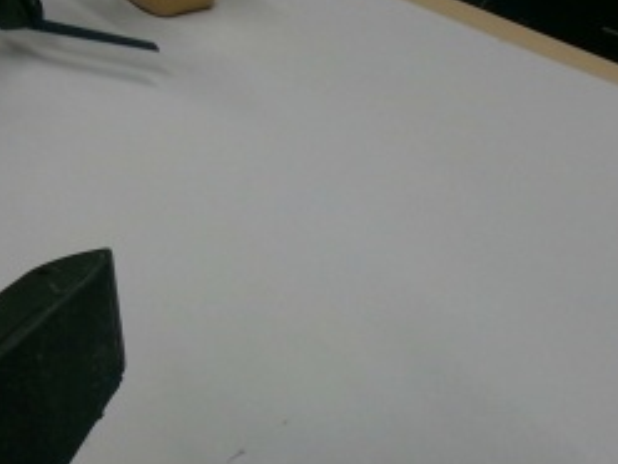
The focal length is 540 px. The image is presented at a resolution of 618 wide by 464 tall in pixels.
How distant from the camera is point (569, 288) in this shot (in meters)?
0.237

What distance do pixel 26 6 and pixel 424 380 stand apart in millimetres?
322

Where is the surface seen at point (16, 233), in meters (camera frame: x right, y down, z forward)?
(-0.127, 0.001, 0.241)

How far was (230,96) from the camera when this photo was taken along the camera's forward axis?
1.116 ft

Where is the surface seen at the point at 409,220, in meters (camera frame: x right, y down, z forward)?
(0.050, -0.005, 0.264)

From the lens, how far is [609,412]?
0.192m

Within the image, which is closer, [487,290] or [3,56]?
[487,290]

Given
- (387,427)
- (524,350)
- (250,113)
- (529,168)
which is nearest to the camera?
(387,427)

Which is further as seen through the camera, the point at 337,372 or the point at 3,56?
the point at 3,56

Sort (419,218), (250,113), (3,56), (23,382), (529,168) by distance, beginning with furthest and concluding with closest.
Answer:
(3,56), (250,113), (529,168), (419,218), (23,382)

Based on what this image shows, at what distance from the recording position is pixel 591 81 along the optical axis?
39.3 cm

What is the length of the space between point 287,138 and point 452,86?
13.5 cm

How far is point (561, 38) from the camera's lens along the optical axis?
1.773m

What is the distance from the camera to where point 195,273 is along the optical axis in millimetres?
231

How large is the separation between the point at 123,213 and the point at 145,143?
0.188 feet

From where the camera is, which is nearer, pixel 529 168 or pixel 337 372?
pixel 337 372

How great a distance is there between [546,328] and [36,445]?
20.3 cm

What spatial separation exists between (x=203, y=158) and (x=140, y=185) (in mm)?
37

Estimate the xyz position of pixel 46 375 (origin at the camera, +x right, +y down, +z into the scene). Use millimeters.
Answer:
(-32, 18, 69)

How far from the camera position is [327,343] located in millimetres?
209

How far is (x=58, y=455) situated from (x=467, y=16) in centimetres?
53.4

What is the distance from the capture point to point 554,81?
389mm

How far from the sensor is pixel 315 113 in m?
0.333
